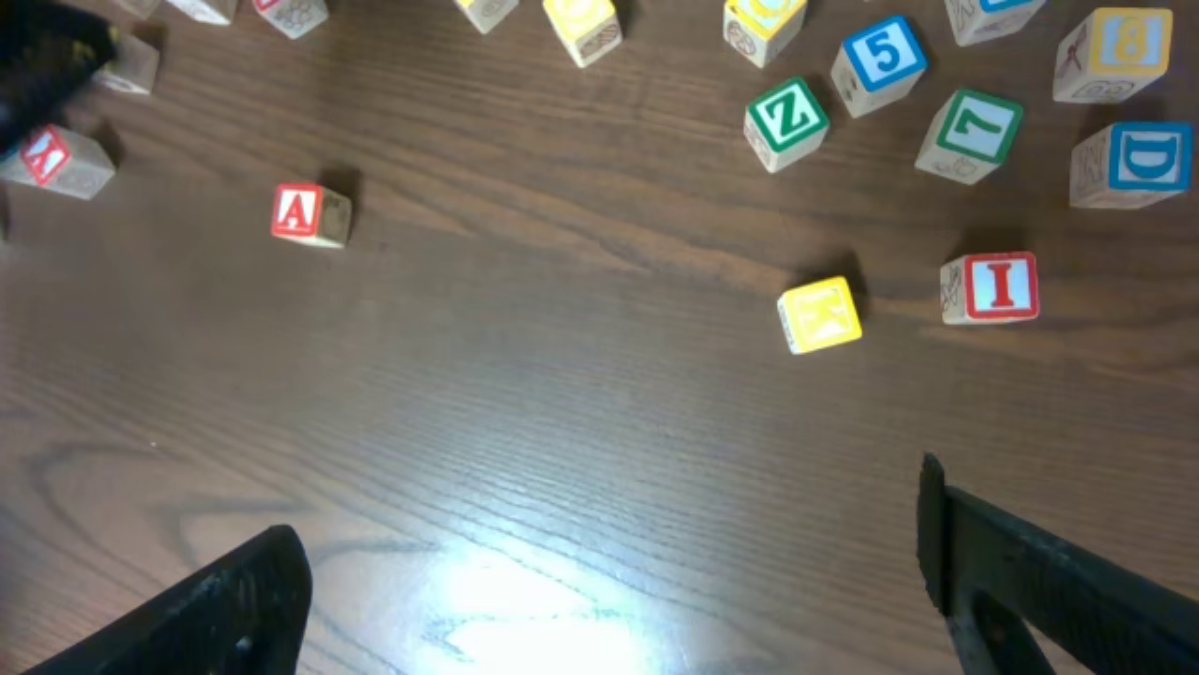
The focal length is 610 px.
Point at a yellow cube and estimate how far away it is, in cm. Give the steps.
Location: (819, 314)
Opposite edges: (782, 324), (854, 305)
Size in pixels = sqrt((854 - 782)^2 + (324 - 305)^2) = 74 px
True size: about 3.4 cm
Distance = focal length * true size / size in pixels = 610 * 3.4 / 74 = 28.0 cm
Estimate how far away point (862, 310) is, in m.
0.312
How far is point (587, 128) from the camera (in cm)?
34.5
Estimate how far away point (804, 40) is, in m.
0.325
